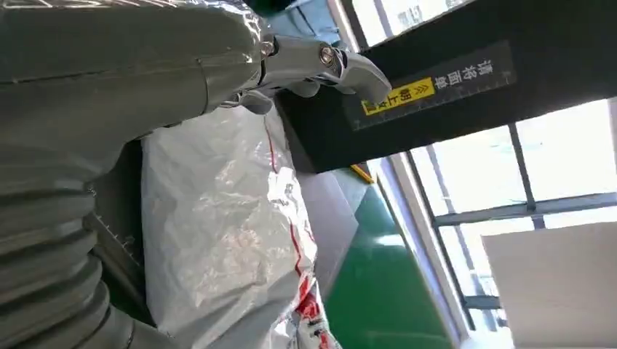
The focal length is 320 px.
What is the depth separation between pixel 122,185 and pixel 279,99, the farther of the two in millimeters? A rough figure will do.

Roughly 184mm farther from the camera.

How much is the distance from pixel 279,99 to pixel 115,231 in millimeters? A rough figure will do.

That's roughly 249mm.

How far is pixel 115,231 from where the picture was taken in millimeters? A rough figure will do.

It's roughly 197mm from the lens.

